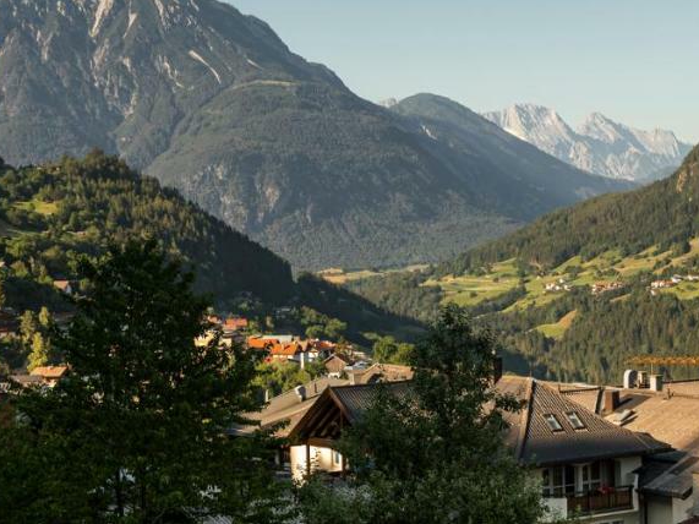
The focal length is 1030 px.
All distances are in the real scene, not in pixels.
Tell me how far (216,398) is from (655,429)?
2862cm

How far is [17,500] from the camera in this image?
2621 centimetres

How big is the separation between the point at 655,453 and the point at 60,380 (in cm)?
2878

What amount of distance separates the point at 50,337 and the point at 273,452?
22.6 ft

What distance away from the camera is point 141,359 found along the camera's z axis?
2699 cm

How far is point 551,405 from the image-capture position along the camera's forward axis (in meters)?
45.7

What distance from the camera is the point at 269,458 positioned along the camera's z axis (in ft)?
97.8

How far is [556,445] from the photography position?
43.4 metres

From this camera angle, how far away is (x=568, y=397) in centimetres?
5012

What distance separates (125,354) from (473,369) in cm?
887

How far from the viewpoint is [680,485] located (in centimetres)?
4385

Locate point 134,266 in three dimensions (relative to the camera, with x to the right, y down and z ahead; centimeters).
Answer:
(-554, 11, 2746)

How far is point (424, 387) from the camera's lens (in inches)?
1004

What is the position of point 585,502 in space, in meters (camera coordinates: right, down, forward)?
(9.99, 10.16, 43.46)

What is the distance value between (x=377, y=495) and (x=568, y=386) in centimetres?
3473

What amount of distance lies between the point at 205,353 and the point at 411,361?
19.0 ft

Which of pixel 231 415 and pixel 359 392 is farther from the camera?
pixel 359 392

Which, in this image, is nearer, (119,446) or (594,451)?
(119,446)

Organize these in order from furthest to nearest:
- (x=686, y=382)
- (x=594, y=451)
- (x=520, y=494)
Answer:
(x=686, y=382) > (x=594, y=451) > (x=520, y=494)

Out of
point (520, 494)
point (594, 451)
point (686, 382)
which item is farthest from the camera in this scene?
point (686, 382)

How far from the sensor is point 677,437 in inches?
1862

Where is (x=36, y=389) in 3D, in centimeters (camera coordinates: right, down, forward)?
(-848, 348, 2929)

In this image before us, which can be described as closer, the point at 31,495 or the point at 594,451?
the point at 31,495
